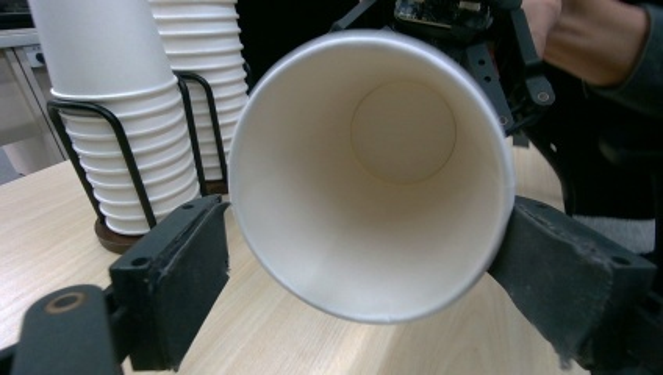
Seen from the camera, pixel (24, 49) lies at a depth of 1112 millimetres.
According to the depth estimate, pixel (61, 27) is 215 millimetres from the camera.
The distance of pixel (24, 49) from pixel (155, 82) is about 1290 millimetres.
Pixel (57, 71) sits 228 millimetres from the camera.
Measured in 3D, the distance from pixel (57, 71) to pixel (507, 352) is 344 millimetres.
